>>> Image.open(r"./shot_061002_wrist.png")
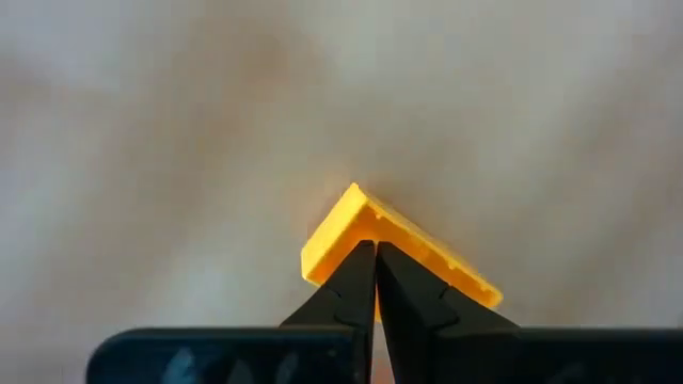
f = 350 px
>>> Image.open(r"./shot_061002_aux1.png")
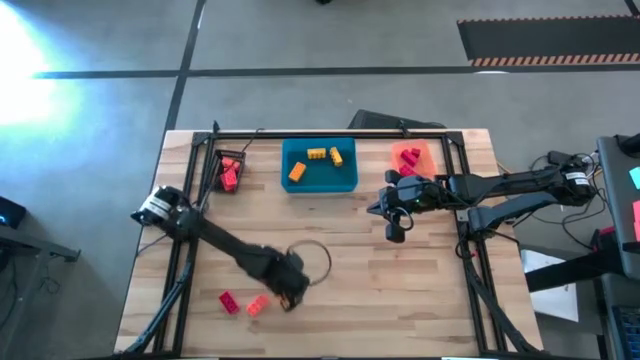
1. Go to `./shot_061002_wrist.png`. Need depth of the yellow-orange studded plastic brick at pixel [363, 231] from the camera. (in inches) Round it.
roughly 4 inches
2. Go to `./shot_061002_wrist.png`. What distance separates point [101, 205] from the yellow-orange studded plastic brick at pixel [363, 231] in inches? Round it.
roughly 3 inches
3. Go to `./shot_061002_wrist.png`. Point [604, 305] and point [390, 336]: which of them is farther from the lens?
point [604, 305]
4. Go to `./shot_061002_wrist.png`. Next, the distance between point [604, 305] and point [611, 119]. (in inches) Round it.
roughly 3 inches
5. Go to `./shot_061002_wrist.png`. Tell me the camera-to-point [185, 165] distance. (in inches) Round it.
roughly 4 inches
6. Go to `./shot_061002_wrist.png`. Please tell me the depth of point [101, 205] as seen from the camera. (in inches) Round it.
roughly 4 inches
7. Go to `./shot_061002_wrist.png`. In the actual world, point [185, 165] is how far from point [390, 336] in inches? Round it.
roughly 3 inches
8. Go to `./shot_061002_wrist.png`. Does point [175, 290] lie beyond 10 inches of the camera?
no
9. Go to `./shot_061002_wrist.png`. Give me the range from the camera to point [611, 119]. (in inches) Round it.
roughly 5 inches
